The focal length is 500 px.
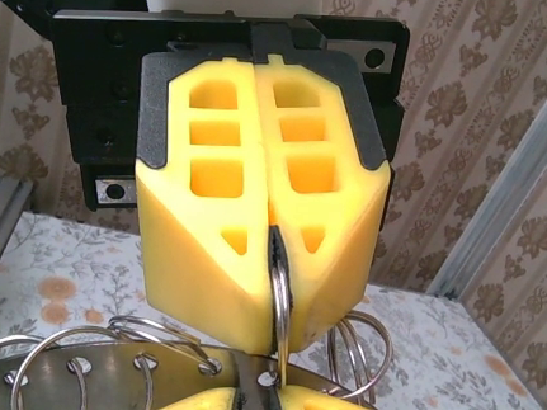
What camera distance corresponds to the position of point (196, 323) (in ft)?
0.319

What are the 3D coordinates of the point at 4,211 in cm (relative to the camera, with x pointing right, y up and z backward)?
(-34.3, -0.8, -61.3)

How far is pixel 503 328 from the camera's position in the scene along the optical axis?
2.681 feet

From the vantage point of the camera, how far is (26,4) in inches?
8.83

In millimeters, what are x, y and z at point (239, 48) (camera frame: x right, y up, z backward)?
(-9, 40, -129)

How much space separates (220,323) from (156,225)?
0.022 m

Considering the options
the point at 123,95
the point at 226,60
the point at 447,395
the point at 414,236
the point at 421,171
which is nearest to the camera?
the point at 226,60

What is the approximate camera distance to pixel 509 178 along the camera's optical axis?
2.751 ft

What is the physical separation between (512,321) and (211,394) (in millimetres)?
835

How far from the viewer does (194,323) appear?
0.098 meters

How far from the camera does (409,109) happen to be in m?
0.761

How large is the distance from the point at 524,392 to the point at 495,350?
8.3 centimetres

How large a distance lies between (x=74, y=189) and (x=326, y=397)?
0.702 meters

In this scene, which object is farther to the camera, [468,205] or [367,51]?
[468,205]

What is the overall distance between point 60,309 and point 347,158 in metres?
0.481

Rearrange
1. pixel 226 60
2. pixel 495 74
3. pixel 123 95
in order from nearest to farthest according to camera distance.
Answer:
pixel 226 60 → pixel 123 95 → pixel 495 74

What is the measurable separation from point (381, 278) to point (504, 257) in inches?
8.24

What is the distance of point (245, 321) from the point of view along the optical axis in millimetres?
84

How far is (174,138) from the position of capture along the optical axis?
99mm

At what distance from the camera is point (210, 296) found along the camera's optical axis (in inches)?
3.51

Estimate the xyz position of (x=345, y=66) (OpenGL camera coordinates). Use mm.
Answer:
(17, 33, -122)

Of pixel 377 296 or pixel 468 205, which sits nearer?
pixel 377 296

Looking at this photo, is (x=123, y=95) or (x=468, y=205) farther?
(x=468, y=205)
